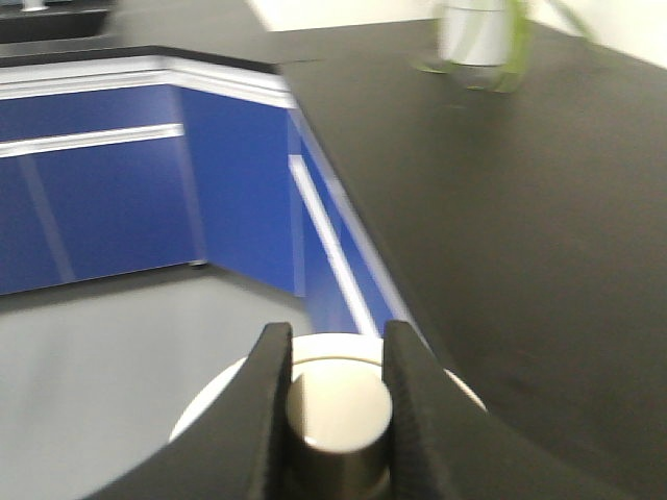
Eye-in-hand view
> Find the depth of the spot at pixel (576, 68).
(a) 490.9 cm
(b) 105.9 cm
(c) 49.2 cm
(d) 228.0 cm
(b) 105.9 cm
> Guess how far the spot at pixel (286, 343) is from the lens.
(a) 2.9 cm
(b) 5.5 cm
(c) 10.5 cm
(c) 10.5 cm
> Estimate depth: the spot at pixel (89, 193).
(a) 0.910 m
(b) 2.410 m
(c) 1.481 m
(c) 1.481 m
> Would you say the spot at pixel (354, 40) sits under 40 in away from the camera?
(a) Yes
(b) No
(b) No
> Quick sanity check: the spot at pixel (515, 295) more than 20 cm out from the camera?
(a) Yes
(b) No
(a) Yes
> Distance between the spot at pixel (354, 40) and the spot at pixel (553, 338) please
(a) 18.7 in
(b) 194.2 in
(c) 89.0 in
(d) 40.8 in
(d) 40.8 in
